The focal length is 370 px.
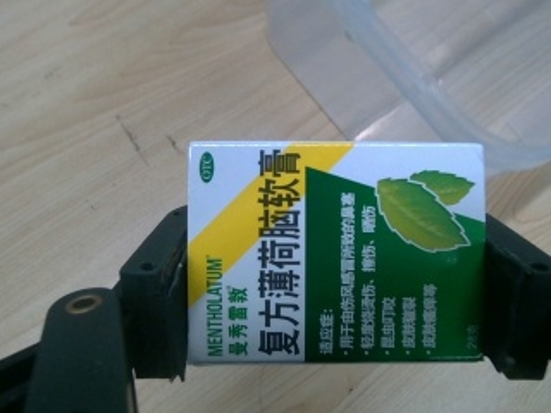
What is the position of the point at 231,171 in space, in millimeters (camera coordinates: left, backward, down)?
(9, -77, -7)

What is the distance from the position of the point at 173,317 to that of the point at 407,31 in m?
0.258

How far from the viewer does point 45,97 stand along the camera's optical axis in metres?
0.243

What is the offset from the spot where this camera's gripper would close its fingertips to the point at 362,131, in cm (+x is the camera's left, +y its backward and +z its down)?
(-4.3, -12.5, -5.4)

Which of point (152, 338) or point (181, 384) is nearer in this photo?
point (152, 338)

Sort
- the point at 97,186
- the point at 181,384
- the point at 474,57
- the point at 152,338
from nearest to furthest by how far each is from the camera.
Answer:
the point at 152,338
the point at 181,384
the point at 97,186
the point at 474,57

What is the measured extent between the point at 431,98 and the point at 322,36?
0.453 feet

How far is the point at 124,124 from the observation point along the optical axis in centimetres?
23.9

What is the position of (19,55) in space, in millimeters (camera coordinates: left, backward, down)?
(171, -250, -101)

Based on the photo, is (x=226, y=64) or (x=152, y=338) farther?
(x=226, y=64)

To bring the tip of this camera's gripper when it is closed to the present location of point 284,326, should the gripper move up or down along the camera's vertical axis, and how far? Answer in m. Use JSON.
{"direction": "down", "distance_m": 0.018}

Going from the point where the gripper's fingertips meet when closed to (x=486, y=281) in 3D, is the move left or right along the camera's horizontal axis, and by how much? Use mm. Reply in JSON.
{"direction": "right", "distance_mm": 31}

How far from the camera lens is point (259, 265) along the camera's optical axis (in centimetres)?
7.7

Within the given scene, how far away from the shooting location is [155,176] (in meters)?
0.231

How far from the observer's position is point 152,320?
0.225 ft

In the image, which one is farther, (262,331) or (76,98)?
(76,98)

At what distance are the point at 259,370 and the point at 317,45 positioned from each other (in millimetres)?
209

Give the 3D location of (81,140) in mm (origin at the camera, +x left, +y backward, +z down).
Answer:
(122, -236, -42)

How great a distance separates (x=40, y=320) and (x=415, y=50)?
288 mm

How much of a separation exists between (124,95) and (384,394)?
239 mm

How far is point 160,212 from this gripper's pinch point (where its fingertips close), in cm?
13.9

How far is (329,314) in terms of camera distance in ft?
0.250

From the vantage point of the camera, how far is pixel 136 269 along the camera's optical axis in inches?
2.71

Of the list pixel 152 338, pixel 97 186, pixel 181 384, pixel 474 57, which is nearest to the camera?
pixel 152 338

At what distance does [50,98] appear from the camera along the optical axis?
243 mm

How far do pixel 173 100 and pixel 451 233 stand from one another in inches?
8.24

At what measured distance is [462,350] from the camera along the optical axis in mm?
76
